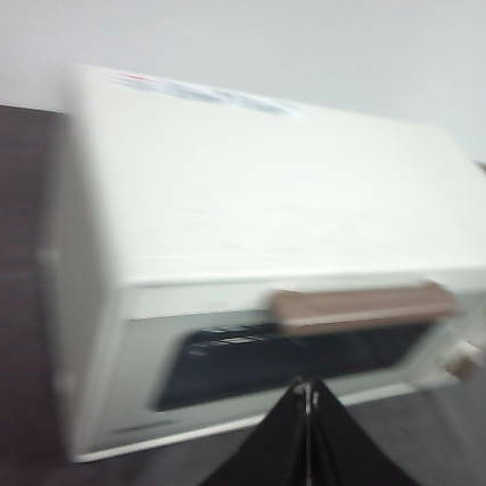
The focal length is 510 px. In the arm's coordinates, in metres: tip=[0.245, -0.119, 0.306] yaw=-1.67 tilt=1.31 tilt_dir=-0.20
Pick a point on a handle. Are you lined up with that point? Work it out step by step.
Handle: at (364, 308)
Where the gripper would land if it went straight down: below the image
Offset right in the image ~ 0.063 m
Offset up in the image ~ 0.148 m
Image right, in the arm's axes = (cos(yaw), sin(yaw)) = (cos(-1.67), sin(-1.67)) = (-0.099, -0.995)
Image up, in the arm's axes = (-sin(yaw), cos(yaw)) = (0.995, -0.099)
Move = offset right * image right + offset up * image up = 0.063 * (-0.099, -0.995) + 0.148 * (0.995, -0.099) = (0.141, -0.077) m
Goal = tip + move = (0.245, -0.119) + (0.141, -0.077) = (0.386, -0.196) m
Distance to move = sqrt(0.141**2 + (-0.077)**2) = 0.161 m
Lined up (within 0.02 m)? 0.161 >= 0.02, so no
